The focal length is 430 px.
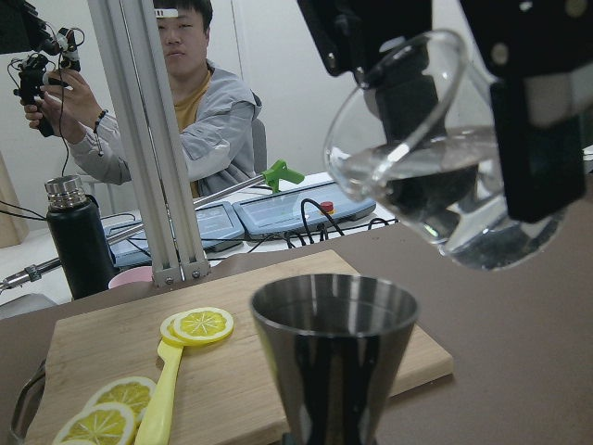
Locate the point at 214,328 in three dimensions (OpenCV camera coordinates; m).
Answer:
(-0.078, 0.098, 0.409)

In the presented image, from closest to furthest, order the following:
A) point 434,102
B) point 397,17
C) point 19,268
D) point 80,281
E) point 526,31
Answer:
point 526,31
point 434,102
point 397,17
point 80,281
point 19,268

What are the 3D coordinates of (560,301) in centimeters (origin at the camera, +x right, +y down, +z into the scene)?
(26.6, 7.8, 43.4)

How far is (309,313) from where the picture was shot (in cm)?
14.4

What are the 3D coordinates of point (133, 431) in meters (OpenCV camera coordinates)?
(-0.116, 0.147, 0.307)

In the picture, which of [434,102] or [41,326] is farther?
[41,326]

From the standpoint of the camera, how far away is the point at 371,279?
0.143m

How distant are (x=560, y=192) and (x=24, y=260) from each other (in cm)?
107.3

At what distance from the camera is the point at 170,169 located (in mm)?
500

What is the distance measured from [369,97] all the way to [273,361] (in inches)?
3.58

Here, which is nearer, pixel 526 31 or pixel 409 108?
pixel 526 31

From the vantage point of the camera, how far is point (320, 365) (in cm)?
11.2

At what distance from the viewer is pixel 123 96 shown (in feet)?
1.504

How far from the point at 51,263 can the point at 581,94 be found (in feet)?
2.610

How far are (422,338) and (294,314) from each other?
27.0 centimetres

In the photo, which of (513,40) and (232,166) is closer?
(513,40)

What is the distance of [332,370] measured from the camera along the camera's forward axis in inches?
4.40

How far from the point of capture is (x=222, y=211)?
39.80 inches

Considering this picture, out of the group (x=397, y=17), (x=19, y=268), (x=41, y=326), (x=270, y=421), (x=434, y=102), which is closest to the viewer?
(x=434, y=102)

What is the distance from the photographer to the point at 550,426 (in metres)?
0.300

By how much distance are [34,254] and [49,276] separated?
0.200 m

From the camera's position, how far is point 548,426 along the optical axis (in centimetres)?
30.0

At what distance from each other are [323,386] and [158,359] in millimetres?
313
